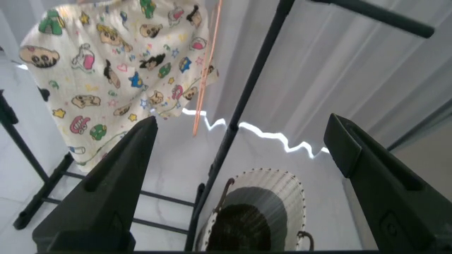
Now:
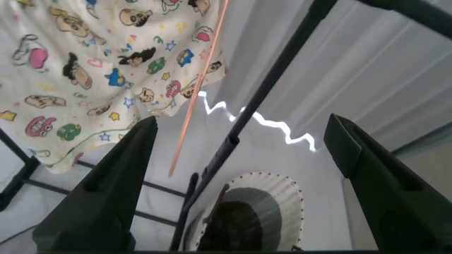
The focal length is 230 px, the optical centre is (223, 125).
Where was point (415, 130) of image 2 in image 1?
[402, 127]
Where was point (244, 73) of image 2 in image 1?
[238, 89]
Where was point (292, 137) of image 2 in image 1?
[290, 146]
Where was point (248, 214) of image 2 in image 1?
[255, 217]
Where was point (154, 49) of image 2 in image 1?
[164, 54]
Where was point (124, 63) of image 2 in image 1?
[143, 66]
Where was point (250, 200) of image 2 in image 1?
[255, 202]
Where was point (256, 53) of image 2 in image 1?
[248, 69]
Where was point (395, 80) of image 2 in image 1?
[373, 81]
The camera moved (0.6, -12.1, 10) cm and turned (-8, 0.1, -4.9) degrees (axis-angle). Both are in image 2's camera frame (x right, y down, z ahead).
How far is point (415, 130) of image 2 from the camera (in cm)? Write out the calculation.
Match in image 1: (402, 127)
Lens distortion: small
Without the rotation = (402, 127) rotated by (8, -0.1, 4.9) degrees = (403, 110)
Shift in y = 110 - 130 = -20 px
Pixels from centre = 110 - 125 = -15 px
Depth = (focal length × move down - pixels from centre × move ahead) / shift = (230 × (-12.1) - (-15) × 10) / (-20) = (-2783 - (-150)) / (-20) = -2633 / (-20) = 131.7 cm
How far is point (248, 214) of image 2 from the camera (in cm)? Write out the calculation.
Match in image 1: (255, 217)
Lens distortion: small
Without the rotation = (255, 217) rotated by (8, -0.1, 4.9) degrees = (247, 184)
Shift in y = 184 - 214 = -30 px
Pixels from centre = 184 - 125 = 59 px
Depth = (focal length × move down - pixels from centre × move ahead) / shift = (230 × (-12.1) - 59 × 10) / (-30) = (-2783 - 590) / (-30) = -3373 / (-30) = 112.4 cm
